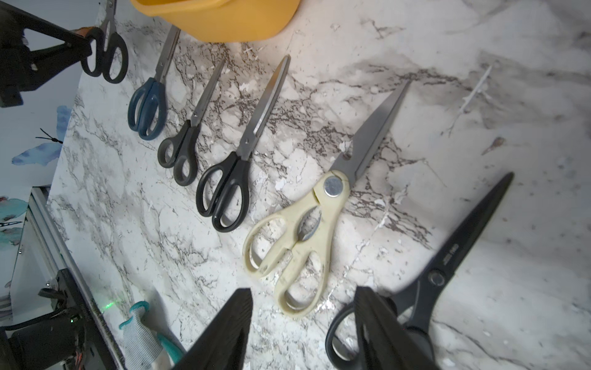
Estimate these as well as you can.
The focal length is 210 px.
Tell me the distance from the viewpoint to the black-bladed scissors at (419, 296). Answer in cm. Leave out the unit.

13.9

In gripper-forward terms, how far away is the yellow box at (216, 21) from the tips? Answer in cm. Leave out the unit.

13.1

How far are the gripper fingertips from the blue-handled scissors at (148, 95)? Answer in cm. Leave out the unit.

28.2

how much the gripper must go left-right, up-down and front-back for touching the small black-handled scissors at (183, 141)? Answer in cm.

left: 12.6, up: 2.4, forward: 16.1

Please report the left/right offset of the yellow box from the gripper. Answer in cm.

left: 6.2

Is the yellow box higher or lower than the gripper's aim point in the wrist camera, and by what distance? Answer in cm.

up: 12.1

How far sideways must you move the gripper to be aligned with the black-bladed scissors at (419, 296)? Answer in cm.

right: 8.2

